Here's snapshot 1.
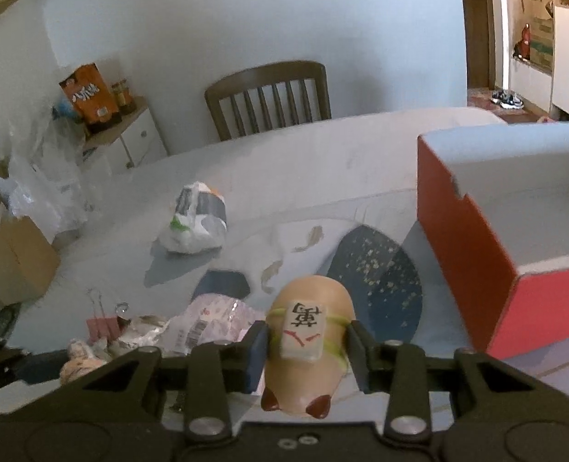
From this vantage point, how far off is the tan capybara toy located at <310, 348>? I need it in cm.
13.3 cm.
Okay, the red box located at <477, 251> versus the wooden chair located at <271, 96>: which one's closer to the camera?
The red box.
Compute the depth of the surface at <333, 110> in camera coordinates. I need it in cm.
129.4 cm.
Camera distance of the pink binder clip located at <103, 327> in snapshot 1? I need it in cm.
33.9 cm.
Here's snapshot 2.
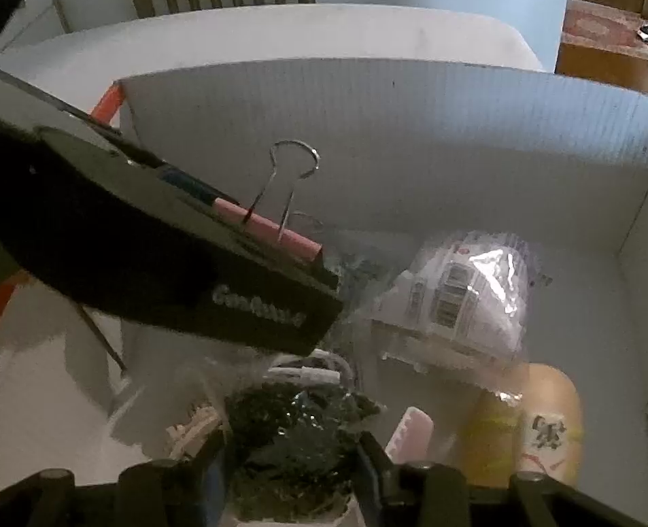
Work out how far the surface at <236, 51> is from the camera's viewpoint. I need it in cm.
45.8 cm.
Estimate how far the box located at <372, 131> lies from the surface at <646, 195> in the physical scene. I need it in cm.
15.1 cm.
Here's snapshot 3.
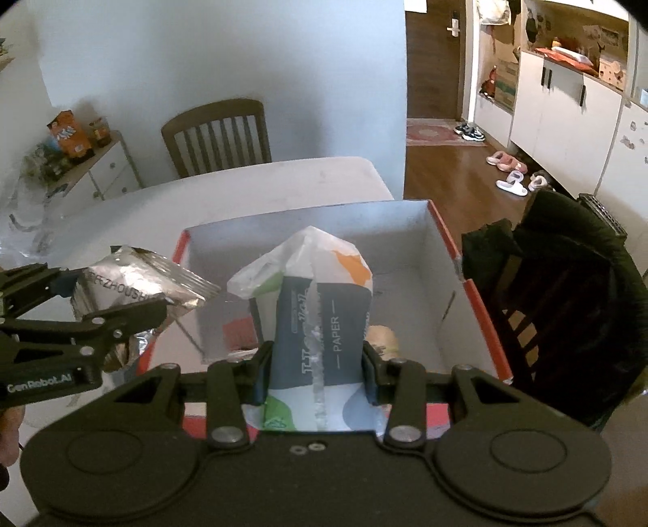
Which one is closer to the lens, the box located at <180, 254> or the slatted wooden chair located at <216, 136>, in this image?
The box.
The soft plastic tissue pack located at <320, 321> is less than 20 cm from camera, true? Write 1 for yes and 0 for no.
1
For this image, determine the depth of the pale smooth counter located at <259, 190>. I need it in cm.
55.7 cm.
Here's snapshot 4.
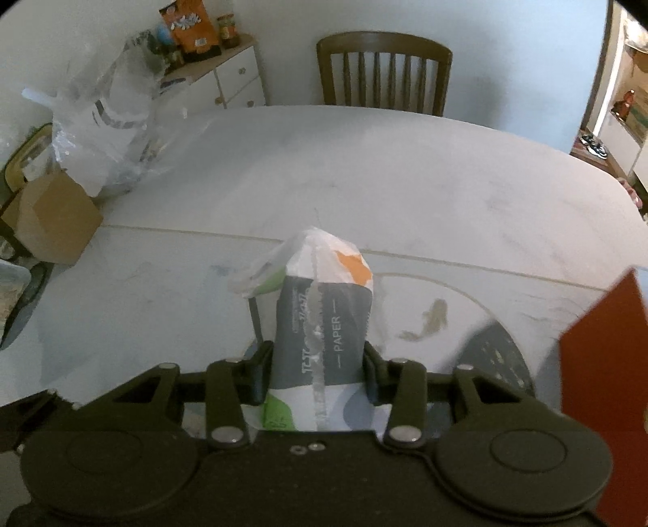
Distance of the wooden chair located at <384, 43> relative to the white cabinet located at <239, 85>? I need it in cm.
51.2 cm.
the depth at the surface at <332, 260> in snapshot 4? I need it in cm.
11.9 cm.
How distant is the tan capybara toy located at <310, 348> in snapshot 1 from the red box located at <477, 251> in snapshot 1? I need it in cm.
16.2 cm.
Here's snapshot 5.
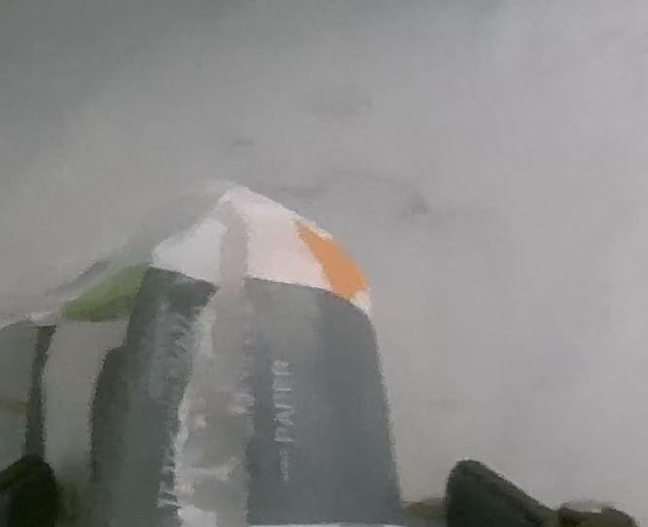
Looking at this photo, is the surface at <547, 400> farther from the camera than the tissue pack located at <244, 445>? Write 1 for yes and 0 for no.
1
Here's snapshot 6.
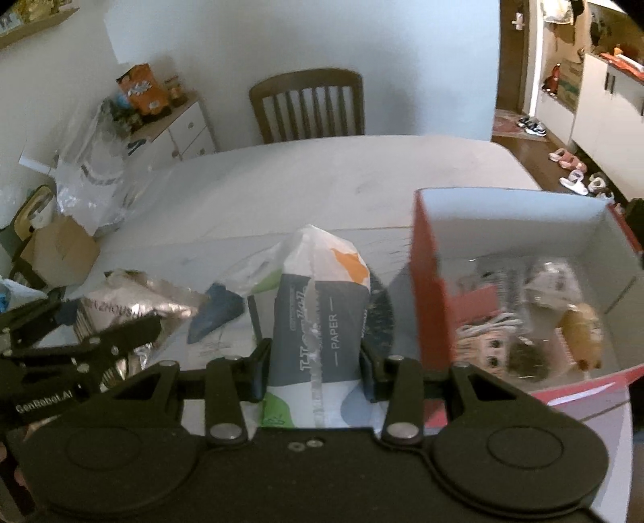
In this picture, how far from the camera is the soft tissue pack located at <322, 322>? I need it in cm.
11.2 cm.
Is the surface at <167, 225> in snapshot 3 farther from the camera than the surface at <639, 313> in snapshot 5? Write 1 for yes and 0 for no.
1
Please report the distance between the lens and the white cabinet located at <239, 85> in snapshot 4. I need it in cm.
85.8 cm.
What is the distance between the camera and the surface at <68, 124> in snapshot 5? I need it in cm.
22.6 cm.
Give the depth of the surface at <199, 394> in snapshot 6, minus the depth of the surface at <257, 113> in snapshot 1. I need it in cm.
-120.7 cm.
